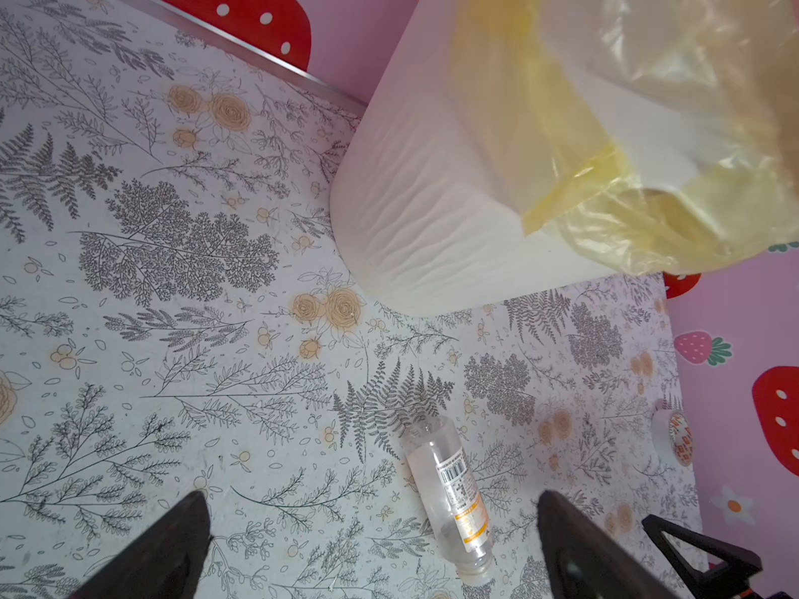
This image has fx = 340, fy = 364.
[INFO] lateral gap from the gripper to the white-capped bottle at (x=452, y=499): right by 7.5 centimeters
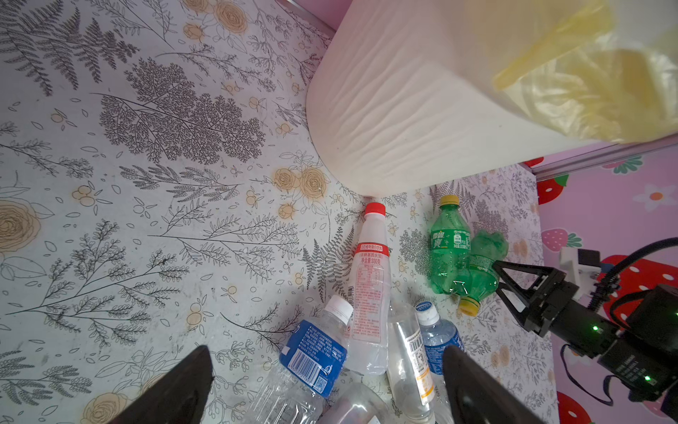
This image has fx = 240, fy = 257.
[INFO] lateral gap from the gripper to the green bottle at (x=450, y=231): right by 20.6 centimeters
